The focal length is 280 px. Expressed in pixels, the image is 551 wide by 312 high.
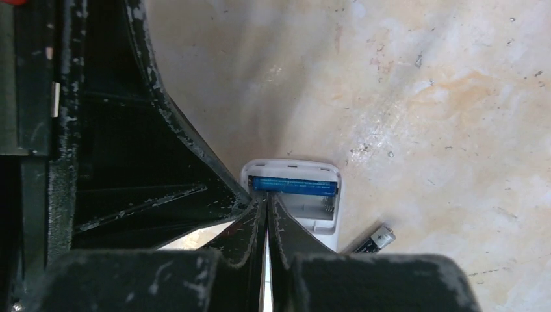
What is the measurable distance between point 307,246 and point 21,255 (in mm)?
71

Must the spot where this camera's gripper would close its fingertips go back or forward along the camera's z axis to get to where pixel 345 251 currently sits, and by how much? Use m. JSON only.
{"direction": "forward", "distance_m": 0.018}

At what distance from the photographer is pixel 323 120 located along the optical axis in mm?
142

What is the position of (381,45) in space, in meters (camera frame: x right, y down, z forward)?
(0.048, -0.051, 0.128)

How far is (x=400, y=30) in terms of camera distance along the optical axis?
12.6cm

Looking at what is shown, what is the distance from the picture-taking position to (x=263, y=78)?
138 millimetres

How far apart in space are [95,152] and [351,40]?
0.368 feet

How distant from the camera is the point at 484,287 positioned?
0.169 meters

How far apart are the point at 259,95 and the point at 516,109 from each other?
0.407ft

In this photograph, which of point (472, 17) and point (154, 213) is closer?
point (154, 213)

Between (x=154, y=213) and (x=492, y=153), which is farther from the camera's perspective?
(x=492, y=153)

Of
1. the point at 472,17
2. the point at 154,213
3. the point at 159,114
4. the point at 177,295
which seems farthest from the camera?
the point at 472,17

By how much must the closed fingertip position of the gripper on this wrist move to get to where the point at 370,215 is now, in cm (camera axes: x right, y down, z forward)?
(5.7, 1.2, 0.9)

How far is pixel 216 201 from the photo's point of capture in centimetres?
11.6

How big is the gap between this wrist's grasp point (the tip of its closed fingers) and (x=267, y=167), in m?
0.017

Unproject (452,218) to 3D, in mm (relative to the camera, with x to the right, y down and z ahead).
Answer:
(99, 34, 155)

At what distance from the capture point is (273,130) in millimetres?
146

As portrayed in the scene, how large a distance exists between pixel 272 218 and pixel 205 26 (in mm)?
94

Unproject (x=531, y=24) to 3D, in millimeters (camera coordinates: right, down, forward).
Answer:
(111, -58, 121)

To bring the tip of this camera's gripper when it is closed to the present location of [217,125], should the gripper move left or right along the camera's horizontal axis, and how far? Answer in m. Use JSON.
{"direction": "left", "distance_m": 0.026}

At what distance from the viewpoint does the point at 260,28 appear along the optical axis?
130mm

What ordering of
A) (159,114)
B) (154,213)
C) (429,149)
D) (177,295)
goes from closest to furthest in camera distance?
(177,295)
(159,114)
(154,213)
(429,149)

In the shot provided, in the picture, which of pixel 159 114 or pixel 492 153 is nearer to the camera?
pixel 159 114

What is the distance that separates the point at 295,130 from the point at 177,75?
0.066m

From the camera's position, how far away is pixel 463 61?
0.420ft

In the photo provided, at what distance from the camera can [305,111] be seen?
141 millimetres
